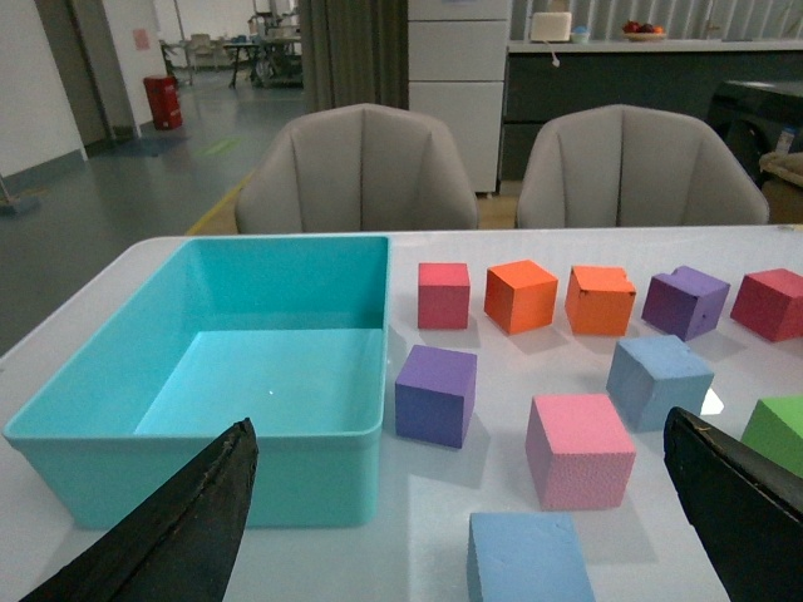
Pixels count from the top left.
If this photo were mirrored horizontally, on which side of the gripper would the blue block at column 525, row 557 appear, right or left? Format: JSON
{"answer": "left"}

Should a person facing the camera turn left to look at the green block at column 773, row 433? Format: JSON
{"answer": "yes"}

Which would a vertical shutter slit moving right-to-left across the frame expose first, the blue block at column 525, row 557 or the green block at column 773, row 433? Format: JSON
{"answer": "the green block"}

